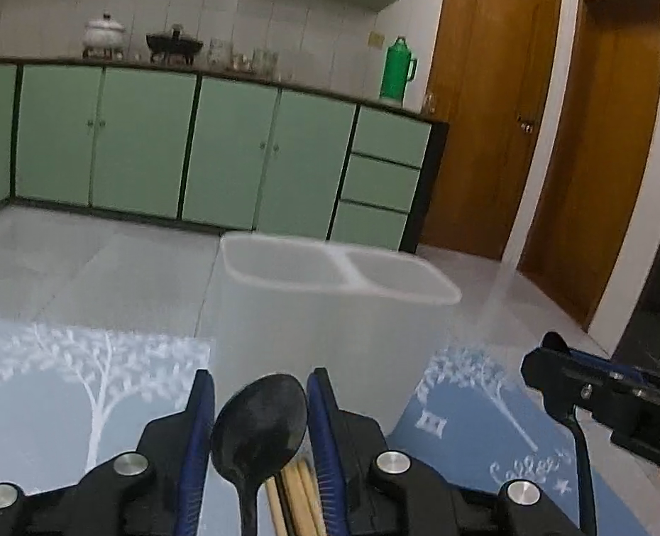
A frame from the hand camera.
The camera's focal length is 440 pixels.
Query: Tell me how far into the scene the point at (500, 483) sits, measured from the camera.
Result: 287 mm or so.
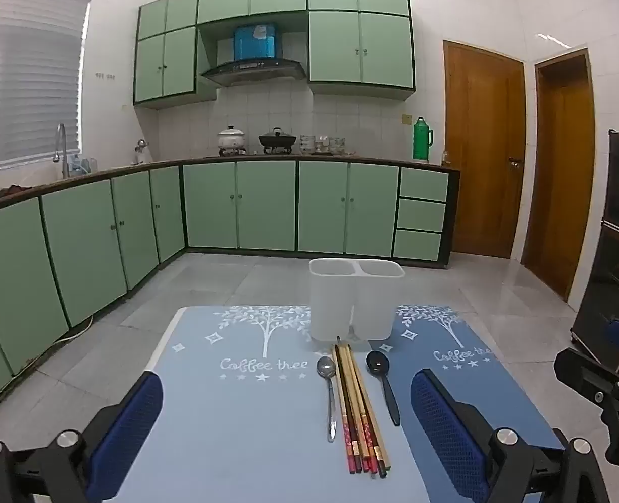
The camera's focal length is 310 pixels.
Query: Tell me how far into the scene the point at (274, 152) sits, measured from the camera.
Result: 2419 mm or so.
